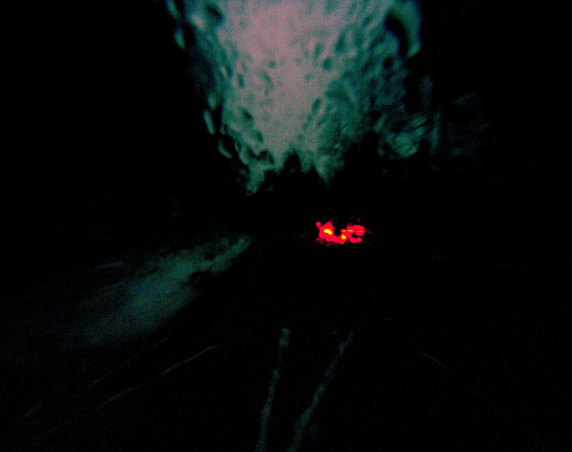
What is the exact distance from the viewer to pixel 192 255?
7.95 meters

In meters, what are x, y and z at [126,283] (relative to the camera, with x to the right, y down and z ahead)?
(-3.59, 1.24, 4.50)

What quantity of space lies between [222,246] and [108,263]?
27.6 feet

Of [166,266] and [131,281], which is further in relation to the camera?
[166,266]

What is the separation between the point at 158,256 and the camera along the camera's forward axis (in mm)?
6410

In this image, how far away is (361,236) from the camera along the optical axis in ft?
26.3

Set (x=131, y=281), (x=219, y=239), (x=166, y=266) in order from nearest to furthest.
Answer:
(x=131, y=281), (x=166, y=266), (x=219, y=239)

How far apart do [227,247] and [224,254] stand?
223 centimetres

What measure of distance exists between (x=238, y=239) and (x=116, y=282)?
17181 millimetres

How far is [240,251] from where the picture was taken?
1271 cm

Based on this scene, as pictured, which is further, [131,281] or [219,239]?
[219,239]

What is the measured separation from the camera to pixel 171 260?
261 inches

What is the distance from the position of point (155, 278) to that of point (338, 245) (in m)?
6.21

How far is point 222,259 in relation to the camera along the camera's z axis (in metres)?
9.84

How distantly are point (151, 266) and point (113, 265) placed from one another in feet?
3.21

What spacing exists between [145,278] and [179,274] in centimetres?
115

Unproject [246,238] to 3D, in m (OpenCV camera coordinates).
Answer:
(-5.71, 1.37, 28.02)

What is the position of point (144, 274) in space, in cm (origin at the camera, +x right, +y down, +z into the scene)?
(-367, 118, 516)

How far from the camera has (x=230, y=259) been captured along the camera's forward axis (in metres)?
9.90

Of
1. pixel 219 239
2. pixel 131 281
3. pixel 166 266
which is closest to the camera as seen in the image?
pixel 131 281

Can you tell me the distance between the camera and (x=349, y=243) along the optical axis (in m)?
8.03

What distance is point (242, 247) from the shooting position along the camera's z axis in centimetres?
1605

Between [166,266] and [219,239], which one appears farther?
[219,239]
